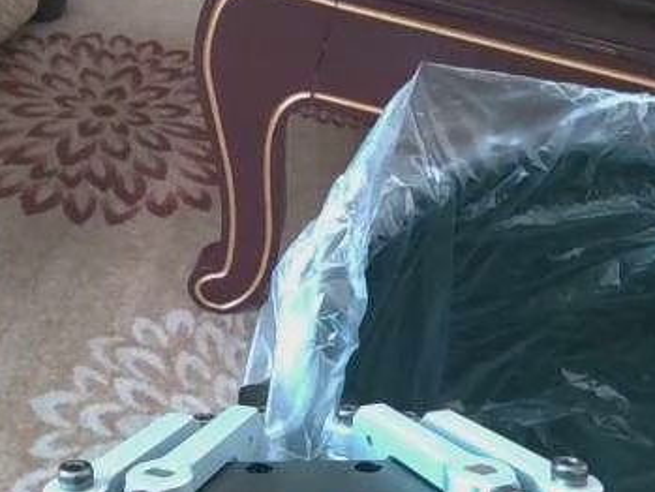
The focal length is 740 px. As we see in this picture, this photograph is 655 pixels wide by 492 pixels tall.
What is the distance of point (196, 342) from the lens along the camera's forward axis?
2.781 feet

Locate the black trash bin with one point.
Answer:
[556, 333]

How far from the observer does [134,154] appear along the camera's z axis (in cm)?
110.1

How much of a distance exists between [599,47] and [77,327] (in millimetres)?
601

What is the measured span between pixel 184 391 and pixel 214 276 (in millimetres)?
143

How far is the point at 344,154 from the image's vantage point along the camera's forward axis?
4.050ft

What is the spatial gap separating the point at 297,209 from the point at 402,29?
47.1cm

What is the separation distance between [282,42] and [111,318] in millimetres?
382

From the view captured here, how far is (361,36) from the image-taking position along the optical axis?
2.175 ft

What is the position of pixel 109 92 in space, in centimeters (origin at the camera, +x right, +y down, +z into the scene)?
(-36.9, -25.9, 121.8)

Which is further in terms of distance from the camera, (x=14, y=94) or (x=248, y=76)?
(x=14, y=94)

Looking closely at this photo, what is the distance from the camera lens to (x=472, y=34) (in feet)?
2.13

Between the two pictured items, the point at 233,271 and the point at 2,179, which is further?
the point at 2,179

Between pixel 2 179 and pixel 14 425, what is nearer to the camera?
pixel 14 425

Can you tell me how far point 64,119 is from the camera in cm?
112.8

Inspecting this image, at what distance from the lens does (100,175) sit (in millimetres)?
1040

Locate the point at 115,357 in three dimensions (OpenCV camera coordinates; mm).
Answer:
(-235, 124, 801)

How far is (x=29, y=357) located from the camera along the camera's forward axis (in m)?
0.77
